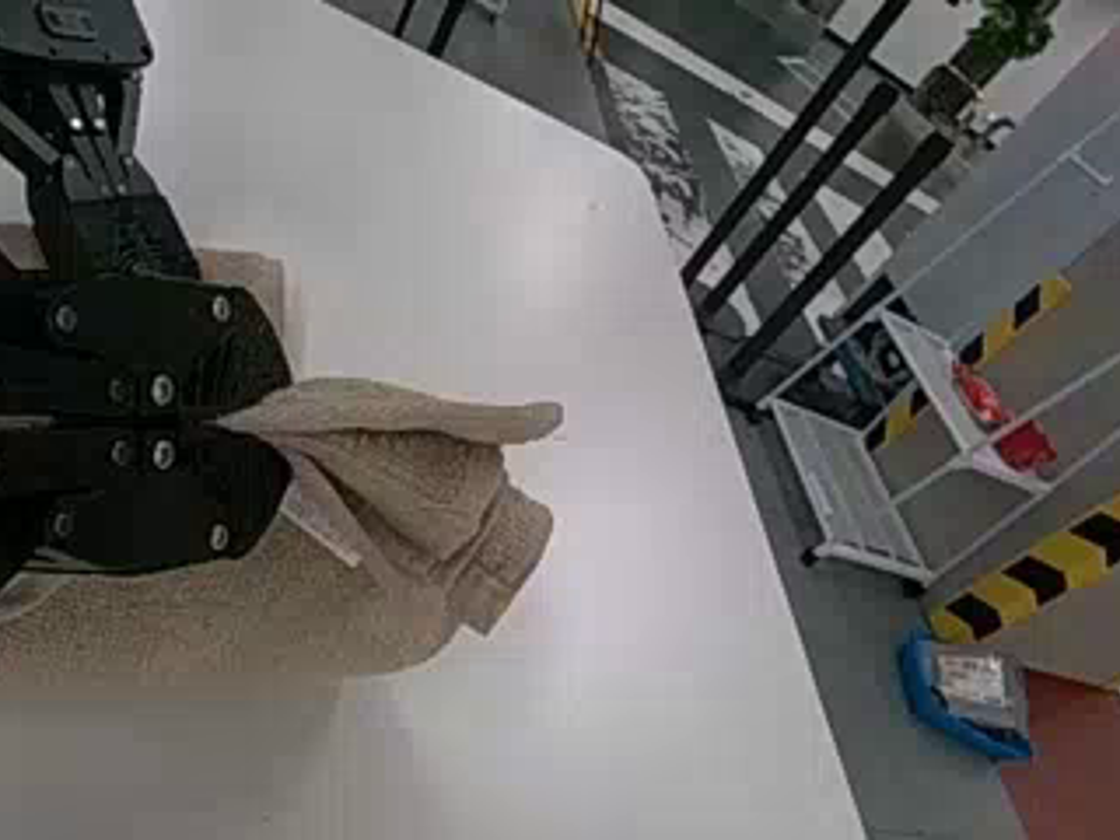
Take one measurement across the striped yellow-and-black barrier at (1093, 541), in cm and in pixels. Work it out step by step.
Real size ≈ 14.4 cm
Edges: (1080, 518), (1112, 573)
Apparent size = √((1112 − 1080)² + (573 − 518)²) = 64 px
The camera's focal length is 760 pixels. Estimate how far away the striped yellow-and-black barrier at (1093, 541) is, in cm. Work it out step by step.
Depth = focal length × real size ÷ apparent size = 760 × 14.4 ÷ 64 = 171.0 cm
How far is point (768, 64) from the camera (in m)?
6.914
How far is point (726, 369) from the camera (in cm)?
235.9
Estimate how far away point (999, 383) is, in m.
2.106
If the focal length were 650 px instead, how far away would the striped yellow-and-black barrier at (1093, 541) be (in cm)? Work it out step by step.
Depth = focal length × real size ÷ apparent size = 650 × 14.4 ÷ 64 = 146.2 cm
